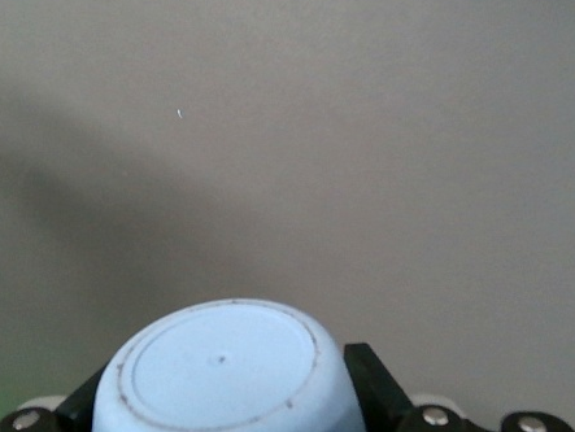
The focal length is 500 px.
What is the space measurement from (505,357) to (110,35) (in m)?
0.417

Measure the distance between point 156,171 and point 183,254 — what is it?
0.252 feet

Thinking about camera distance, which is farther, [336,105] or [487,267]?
[336,105]

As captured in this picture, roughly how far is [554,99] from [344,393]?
31.2 centimetres

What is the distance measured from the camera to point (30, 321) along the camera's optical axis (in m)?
0.486

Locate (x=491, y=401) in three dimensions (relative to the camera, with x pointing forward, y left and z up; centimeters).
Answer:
(36.1, -14.2, -13.0)

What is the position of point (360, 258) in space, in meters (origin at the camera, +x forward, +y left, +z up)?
(0.385, -0.055, -0.032)

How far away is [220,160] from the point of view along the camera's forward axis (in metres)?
0.417

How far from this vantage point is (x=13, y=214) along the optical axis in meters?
0.488

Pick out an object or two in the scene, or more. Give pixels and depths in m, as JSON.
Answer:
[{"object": "cup", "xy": [225, 401], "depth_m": 0.097}]

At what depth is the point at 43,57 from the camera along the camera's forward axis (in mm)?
469

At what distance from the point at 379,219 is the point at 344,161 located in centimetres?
5.2

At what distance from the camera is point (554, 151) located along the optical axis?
34.1 cm

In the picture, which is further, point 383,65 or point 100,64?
point 100,64

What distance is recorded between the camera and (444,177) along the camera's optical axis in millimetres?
364

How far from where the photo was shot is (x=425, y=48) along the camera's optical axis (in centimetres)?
36.4

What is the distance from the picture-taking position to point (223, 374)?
0.340 feet

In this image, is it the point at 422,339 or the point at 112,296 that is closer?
the point at 422,339
